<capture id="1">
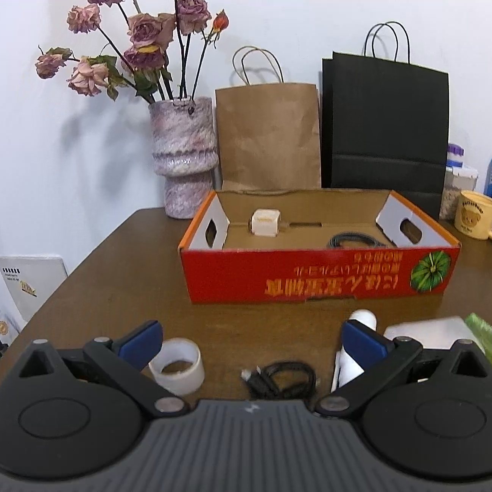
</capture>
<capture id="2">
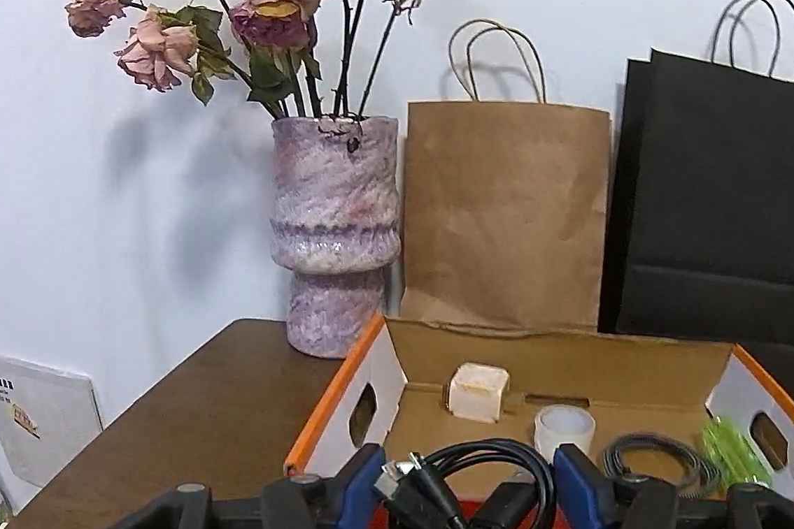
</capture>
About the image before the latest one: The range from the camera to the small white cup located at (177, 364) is 23.6 centimetres.
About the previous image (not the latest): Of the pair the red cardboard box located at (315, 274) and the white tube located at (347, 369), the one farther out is the red cardboard box.
